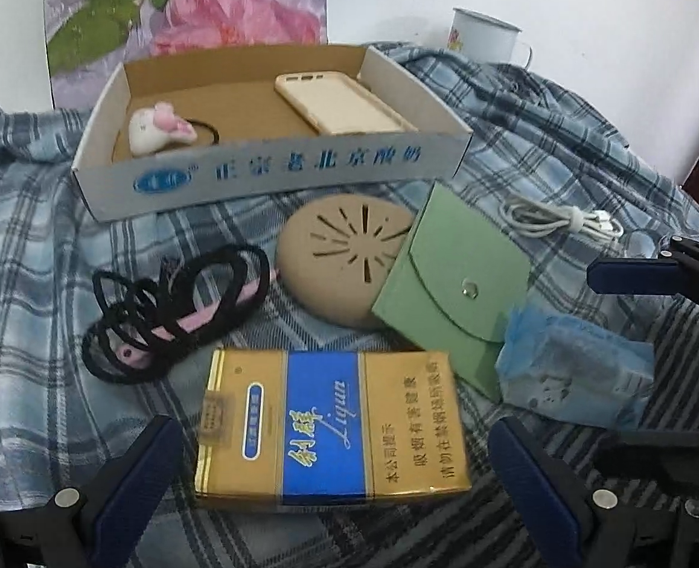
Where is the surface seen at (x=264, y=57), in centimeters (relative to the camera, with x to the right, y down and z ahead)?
(-7.6, -21.1, 29.1)

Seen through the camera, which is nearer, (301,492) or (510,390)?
(301,492)

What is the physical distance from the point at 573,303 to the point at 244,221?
0.19 metres

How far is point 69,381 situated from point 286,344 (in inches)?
3.84

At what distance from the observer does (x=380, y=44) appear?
38.3cm

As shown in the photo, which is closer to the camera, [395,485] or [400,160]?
[395,485]

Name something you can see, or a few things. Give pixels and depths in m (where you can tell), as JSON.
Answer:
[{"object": "plush hair tie", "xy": [159, 125]}, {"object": "tan round disc", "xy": [337, 255], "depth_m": 0.162}, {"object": "mug", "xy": [485, 35], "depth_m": 0.403}, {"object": "green pouch", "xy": [452, 282], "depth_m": 0.154}, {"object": "phone case", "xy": [337, 101], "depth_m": 0.292}, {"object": "cardboard tray", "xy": [271, 180], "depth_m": 0.200}]

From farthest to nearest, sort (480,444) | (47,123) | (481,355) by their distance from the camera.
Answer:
(47,123), (481,355), (480,444)

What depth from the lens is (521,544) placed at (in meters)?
0.09

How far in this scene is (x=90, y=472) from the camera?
3.87 inches

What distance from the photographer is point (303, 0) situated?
30.7cm

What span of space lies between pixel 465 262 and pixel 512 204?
10.0cm

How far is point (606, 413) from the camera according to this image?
0.385 feet

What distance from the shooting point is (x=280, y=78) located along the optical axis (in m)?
0.30

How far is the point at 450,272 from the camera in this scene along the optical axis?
15.7cm

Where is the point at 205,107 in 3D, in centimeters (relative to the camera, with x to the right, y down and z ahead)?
(-11.7, -14.8, 26.6)

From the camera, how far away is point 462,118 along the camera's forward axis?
0.983 feet

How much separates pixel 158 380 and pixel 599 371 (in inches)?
6.63
